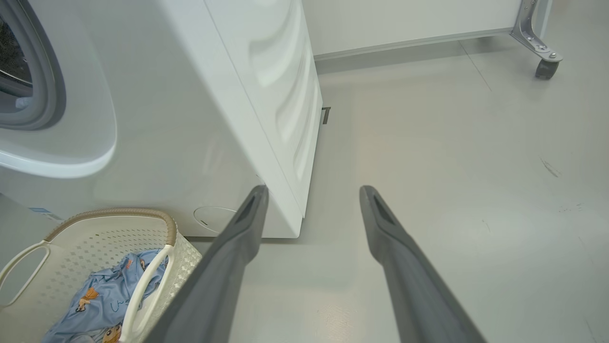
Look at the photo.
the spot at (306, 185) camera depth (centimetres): 50
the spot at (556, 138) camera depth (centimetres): 48
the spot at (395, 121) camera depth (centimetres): 65
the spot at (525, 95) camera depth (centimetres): 59
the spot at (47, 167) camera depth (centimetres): 36
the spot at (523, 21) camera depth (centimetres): 67
